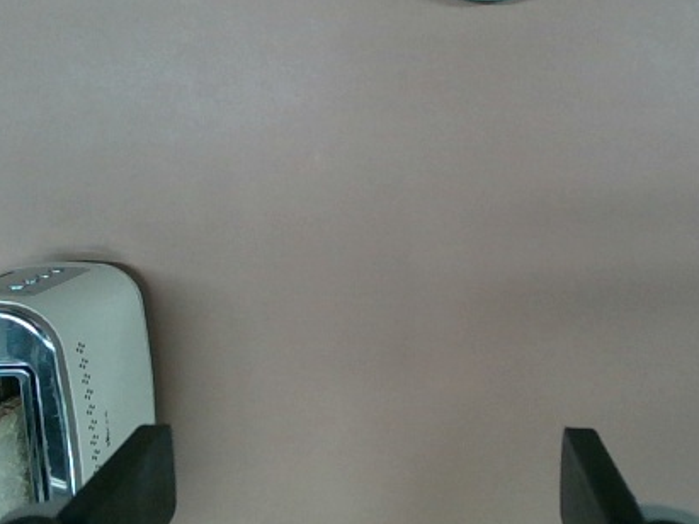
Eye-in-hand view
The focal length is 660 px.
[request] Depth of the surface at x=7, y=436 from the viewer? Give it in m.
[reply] 0.542
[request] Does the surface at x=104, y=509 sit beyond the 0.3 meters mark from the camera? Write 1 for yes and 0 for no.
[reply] 0
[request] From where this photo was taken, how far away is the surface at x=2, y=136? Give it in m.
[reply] 0.676
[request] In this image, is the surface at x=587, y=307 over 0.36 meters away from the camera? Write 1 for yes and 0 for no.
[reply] 1
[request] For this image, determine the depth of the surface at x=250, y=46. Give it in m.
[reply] 0.637
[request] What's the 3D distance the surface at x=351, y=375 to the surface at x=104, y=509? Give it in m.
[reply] 0.580
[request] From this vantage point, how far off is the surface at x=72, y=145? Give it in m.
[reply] 0.672
